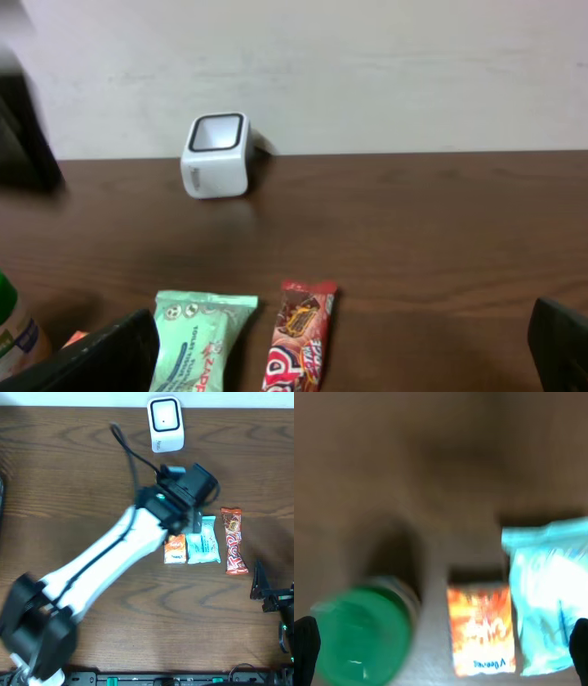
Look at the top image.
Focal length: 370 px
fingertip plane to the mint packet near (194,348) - 12 centimeters.
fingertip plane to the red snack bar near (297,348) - 13 centimeters.
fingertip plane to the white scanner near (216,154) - 39 centimeters.
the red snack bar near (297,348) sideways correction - Left: 3 centimeters.
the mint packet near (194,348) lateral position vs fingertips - Left: 10 centimeters.
